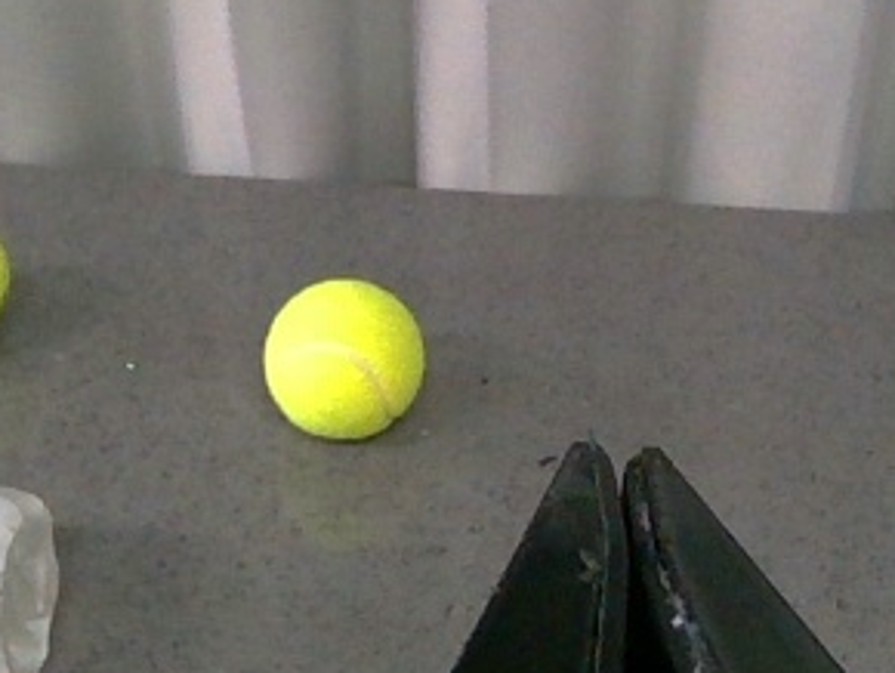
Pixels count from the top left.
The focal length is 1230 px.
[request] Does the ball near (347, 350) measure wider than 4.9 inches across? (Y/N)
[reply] N
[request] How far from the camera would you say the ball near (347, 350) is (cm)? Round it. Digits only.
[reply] 51
